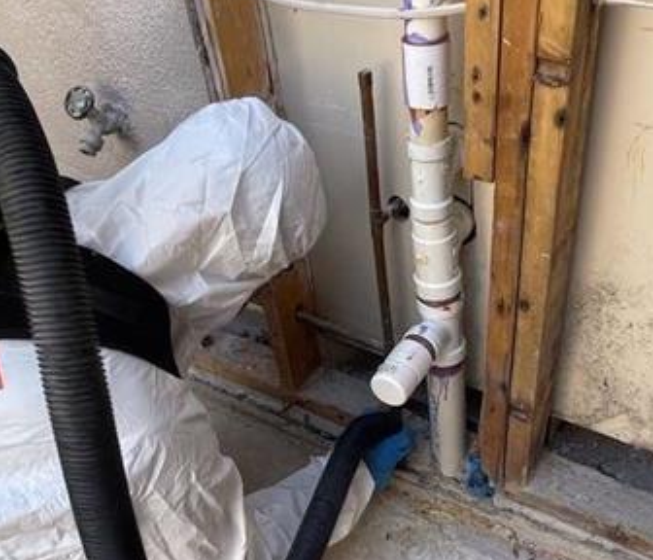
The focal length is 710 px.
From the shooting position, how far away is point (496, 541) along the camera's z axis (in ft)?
4.37

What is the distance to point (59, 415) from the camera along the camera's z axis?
700 mm

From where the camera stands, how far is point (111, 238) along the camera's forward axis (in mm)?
922

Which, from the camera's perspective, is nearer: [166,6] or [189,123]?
[189,123]

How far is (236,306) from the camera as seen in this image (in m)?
1.04

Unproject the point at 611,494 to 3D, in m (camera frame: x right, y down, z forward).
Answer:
(0.53, 0.40, 1.28)

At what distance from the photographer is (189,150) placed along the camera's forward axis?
36.7 inches

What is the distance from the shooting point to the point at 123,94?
1.43 m

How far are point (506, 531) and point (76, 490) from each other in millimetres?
890

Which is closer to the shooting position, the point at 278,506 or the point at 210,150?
the point at 210,150

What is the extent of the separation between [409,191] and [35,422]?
0.68 metres

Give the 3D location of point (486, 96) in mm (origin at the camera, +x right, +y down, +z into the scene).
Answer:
(198, -223, 879)

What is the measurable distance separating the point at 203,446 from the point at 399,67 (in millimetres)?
617

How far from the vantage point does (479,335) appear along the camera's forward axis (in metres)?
1.32

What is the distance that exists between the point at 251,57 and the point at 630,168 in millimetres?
615

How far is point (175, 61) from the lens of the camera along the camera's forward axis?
1.30 meters

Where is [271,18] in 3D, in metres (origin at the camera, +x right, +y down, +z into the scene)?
(-0.09, -0.42, 1.18)

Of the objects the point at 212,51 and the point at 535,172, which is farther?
the point at 212,51

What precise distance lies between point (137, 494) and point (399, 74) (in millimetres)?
696

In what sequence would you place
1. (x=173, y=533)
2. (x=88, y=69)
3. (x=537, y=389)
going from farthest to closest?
(x=88, y=69), (x=537, y=389), (x=173, y=533)

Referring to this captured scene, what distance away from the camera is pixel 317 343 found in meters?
1.60

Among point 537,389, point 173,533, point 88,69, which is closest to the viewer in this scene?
point 173,533

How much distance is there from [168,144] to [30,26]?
26.9 inches
